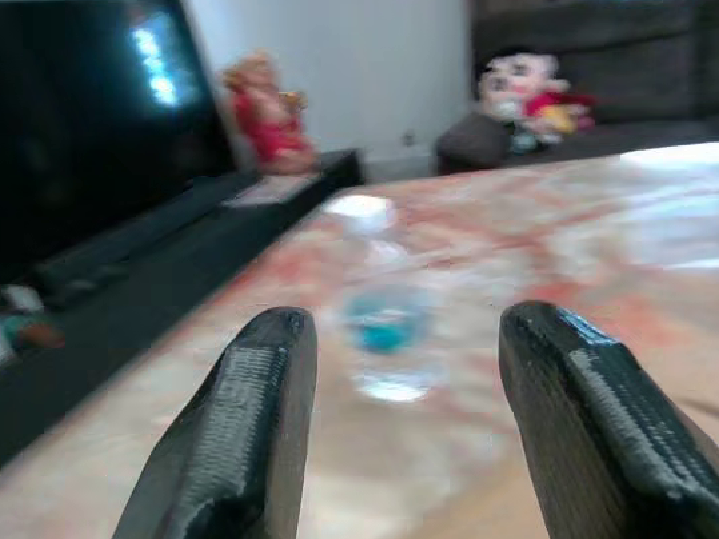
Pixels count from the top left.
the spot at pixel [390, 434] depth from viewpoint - 13.5 in
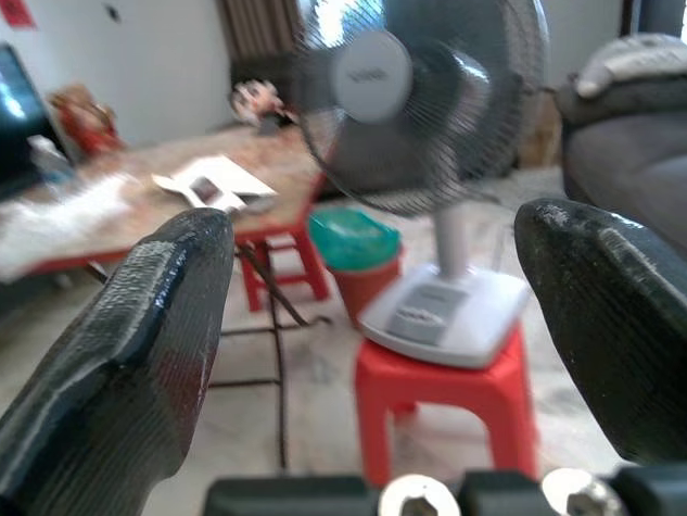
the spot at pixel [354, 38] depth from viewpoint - 18.7 in
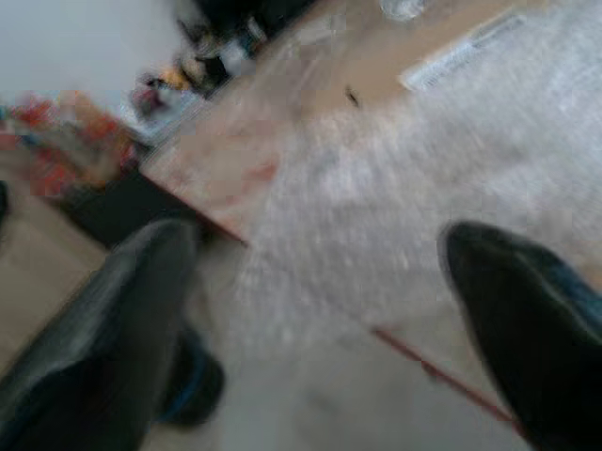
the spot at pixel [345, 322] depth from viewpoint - 7.3 in
